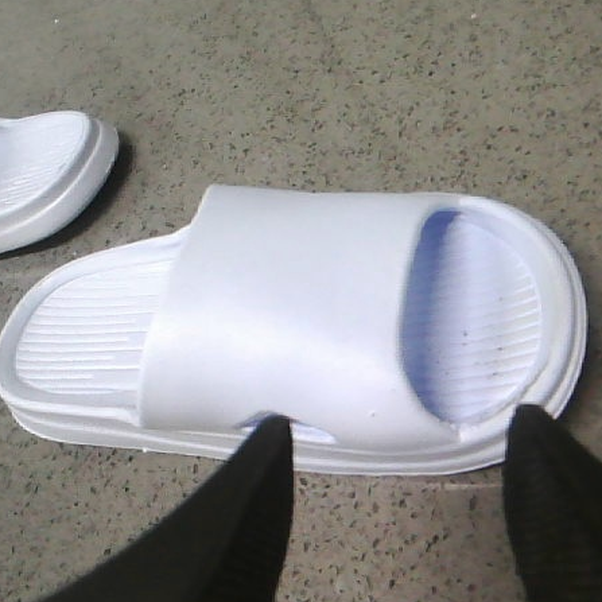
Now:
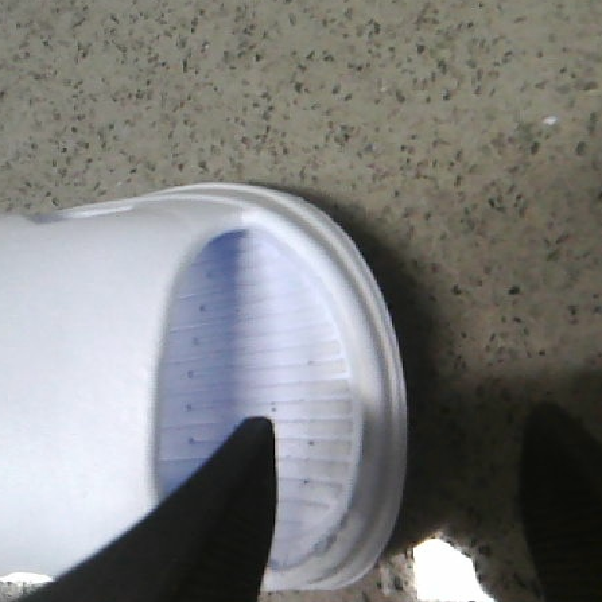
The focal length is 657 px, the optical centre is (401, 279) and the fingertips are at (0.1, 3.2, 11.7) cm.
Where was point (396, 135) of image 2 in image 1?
[564, 175]
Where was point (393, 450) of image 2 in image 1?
[576, 337]
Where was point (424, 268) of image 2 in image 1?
[583, 258]
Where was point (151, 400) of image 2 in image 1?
[397, 313]
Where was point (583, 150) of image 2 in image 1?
out of view
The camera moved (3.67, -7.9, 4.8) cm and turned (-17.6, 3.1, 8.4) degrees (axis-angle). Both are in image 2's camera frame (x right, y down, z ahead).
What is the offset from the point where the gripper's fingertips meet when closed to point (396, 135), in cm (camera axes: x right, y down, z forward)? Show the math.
In image 1: (564, 175)
Lens distortion: small
With the camera's turn undone = (564, 175) rotated by (17.6, -3.1, -8.4) degrees = (508, -70)
Shift in y = -70 - 135 = -205 px
Pixels from centre = -70 - 279 = -349 px
Depth = (focal length · move down - pixels from centre · move ahead) / shift = (657 · (-7.9) - (-349) · 4.8) / (-205) = (-5190.3 - (-1675.2)) / (-205) = -3515.1 / (-205) = 17.1 cm
Right of the camera = (x - centre x) · depth / focal length = (396 - 401) · 17.1 / 657 = -0.1 cm
Down from the camera = (y - centre y) · depth / focal length = (135 - 279) · 17.1 / 657 = -3.7 cm
From the fingertips = (right, down, depth) - fingertips = (-0.1, -3.7, 17.1) - (0.1, 3.2, 11.7) = (-0.2, -6.9, 5.4) cm
Between the fingers? no
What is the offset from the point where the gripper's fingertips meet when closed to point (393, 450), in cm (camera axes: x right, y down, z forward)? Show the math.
In image 1: (576, 337)
Lens distortion: small
With the camera's turn undone = (576, 337) rotated by (17.6, -3.1, -8.4) degrees = (534, 110)
Shift in y = 110 - 450 = -340 px
Pixels from centre = 110 - 279 = -169 px
Depth = (focal length · move down - pixels from centre · move ahead) / shift = (657 · (-7.9) - (-169) · 4.8) / (-340) = (-5190.3 - (-811.2)) / (-340) = -4379.1 / (-340) = 12.9 cm
Right of the camera = (x - centre x) · depth / focal length = (393 - 401) · 12.9 / 657 = -0.2 cm
Down from the camera = (y - centre y) · depth / focal length = (450 - 279) · 12.9 / 657 = 3.4 cm
From the fingertips = (right, down, depth) - fingertips = (-0.2, 3.4, 12.9) - (0.1, 3.2, 11.7) = (-0.3, 0.2, 1.2) cm
Between the fingers? maybe
